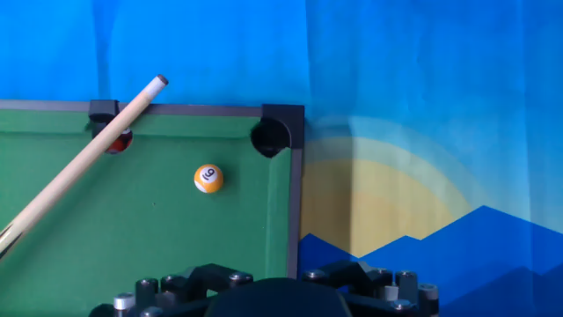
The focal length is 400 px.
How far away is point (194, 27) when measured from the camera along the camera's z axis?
42.2 centimetres

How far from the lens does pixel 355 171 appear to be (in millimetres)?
427

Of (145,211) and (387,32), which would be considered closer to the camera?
(145,211)

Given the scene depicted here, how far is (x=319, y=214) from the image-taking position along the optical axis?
0.426m

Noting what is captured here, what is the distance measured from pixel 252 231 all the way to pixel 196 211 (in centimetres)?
5.5

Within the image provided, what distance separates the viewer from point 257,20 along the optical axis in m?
0.424

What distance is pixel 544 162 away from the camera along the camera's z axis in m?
0.433

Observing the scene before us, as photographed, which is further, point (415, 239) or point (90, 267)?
point (415, 239)

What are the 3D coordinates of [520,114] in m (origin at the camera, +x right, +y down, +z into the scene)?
(0.256, -0.044, 0.432)

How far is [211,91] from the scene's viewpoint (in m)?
0.423

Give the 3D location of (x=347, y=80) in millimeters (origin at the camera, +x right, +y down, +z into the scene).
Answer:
(69, -80, 427)

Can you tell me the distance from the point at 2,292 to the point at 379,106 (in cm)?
41.0

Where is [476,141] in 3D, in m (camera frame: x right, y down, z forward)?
(0.207, -0.015, 0.431)

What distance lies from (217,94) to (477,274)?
1.111 ft

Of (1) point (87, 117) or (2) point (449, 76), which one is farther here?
(2) point (449, 76)

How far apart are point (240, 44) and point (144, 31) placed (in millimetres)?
101

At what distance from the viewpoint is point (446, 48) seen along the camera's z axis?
1.413 ft

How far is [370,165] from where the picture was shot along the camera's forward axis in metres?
0.428

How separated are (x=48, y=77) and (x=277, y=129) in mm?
253

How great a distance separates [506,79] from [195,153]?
1.110 ft

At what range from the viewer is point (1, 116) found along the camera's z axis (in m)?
0.349
